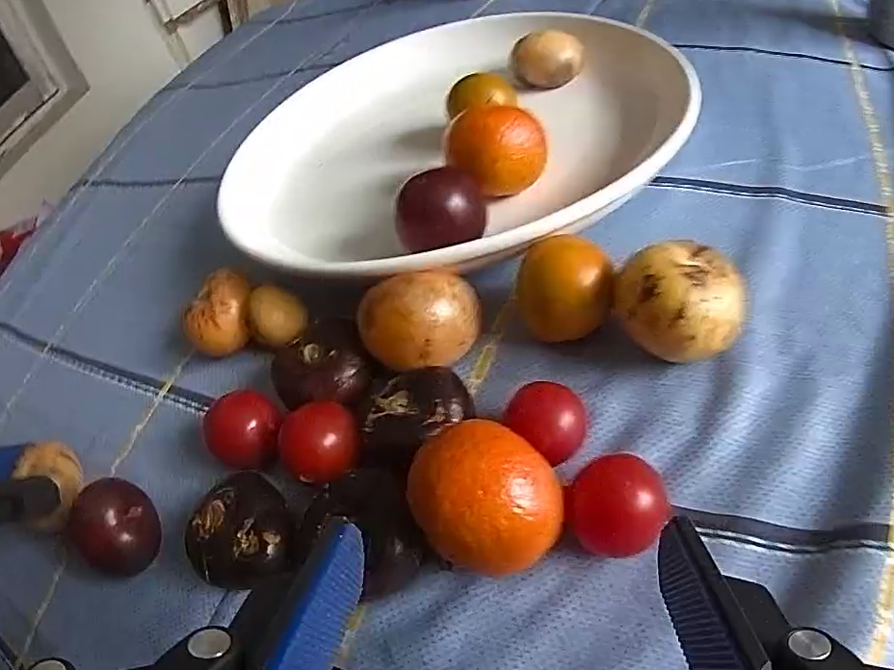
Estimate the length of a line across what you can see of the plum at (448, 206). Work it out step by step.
Real size: about 3.7 cm
Opposite edges: (394, 216), (485, 200)
Size in the image = sqrt((485 - 394)^2 + (216 - 200)^2) = 92 px
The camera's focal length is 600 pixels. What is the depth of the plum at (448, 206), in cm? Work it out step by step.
Distance from the camera = focal length * real size / size in the image = 600 * 3.7 / 92 = 24.1 cm
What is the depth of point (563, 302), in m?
0.201
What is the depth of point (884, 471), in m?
0.159
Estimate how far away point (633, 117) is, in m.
0.282
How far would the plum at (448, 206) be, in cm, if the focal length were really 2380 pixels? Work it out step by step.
Distance from the camera = focal length * real size / size in the image = 2380 * 3.7 / 92 = 95.7 cm
